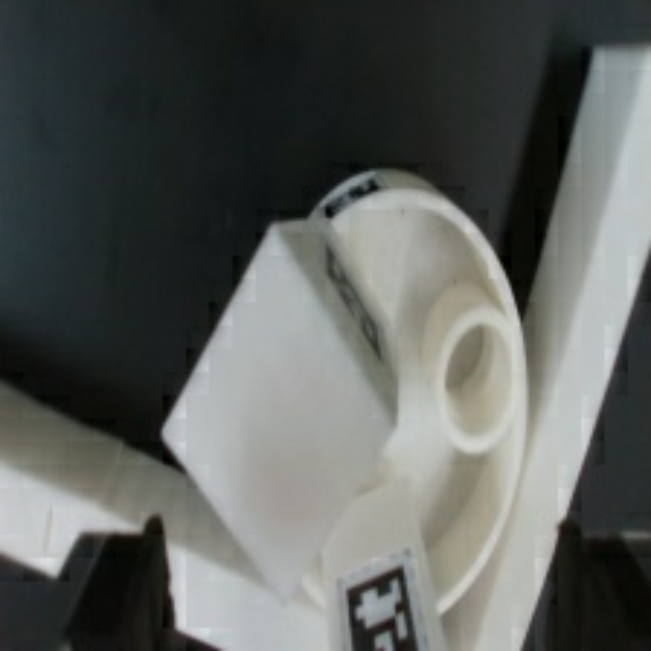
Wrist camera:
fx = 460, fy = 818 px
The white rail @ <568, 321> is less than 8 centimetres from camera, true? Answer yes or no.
No
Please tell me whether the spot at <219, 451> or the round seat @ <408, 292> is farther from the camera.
The round seat @ <408, 292>
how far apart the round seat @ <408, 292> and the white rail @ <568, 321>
About 0.059 metres
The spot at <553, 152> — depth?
About 0.190 metres
